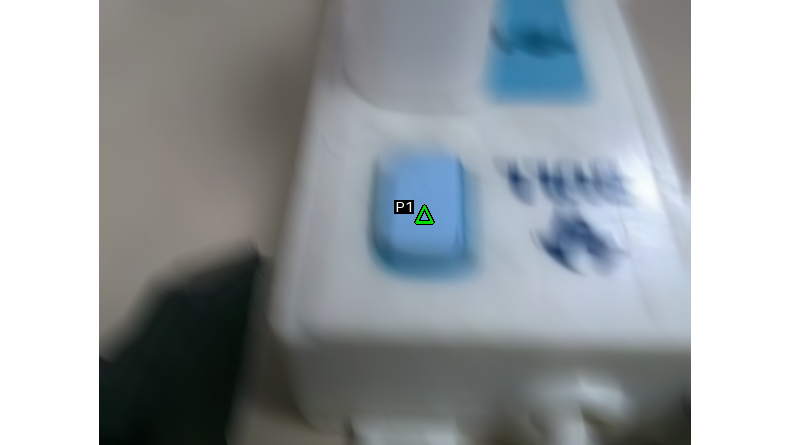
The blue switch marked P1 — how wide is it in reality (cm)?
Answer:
1.3
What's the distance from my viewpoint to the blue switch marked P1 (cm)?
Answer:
7.9
